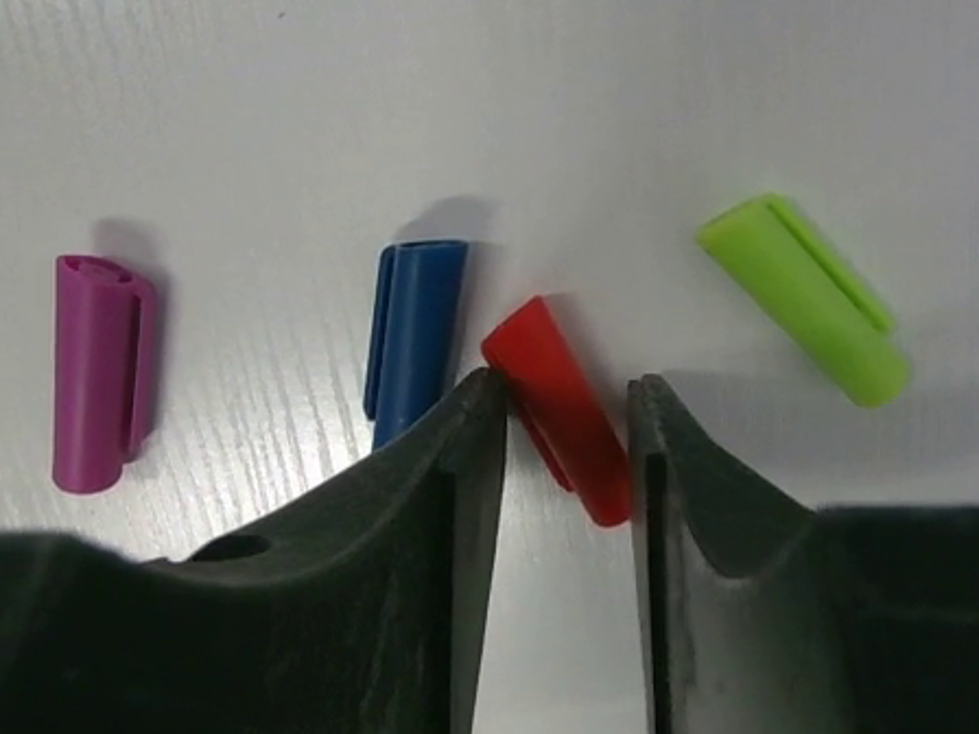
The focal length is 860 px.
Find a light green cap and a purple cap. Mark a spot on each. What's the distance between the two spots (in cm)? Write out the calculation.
Light green cap: at (765, 245), depth ≈ 13.7 cm
Purple cap: at (105, 302), depth ≈ 14.1 cm
Offset across the image ≈ 10.8 cm
Depth offset = 14.1 - 13.7 = 0.4 cm
Total distance = sqrt(offset across the image^2 + depth offset^2) = sqrt(10.8^2 + 0.4^2) = 10.8 cm
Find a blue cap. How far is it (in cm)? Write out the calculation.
Pixel: (420, 274)
Edge pixels: (372, 339), (451, 348)
Span in the image = sqrt((451 - 372)^2 + (348 - 339)^2) = 80 px
Actual span ≈ 1.4 cm
Distance from the camera = focal length * actual span / span in the image = 860 * 1.4 / 80 = 15.1 cm
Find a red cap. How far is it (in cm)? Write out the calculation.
Pixel: (556, 405)
Edge pixels: (529, 436), (597, 399)
Span in the image = sqrt((597 - 529)^2 + (436 - 399)^2) = 77 px
Actual span ≈ 1.4 cm
Distance from the camera = focal length * actual span / span in the image = 860 * 1.4 / 77 = 15.6 cm
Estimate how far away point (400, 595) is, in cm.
8.1
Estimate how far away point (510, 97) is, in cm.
13.8
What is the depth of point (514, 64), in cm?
13.7
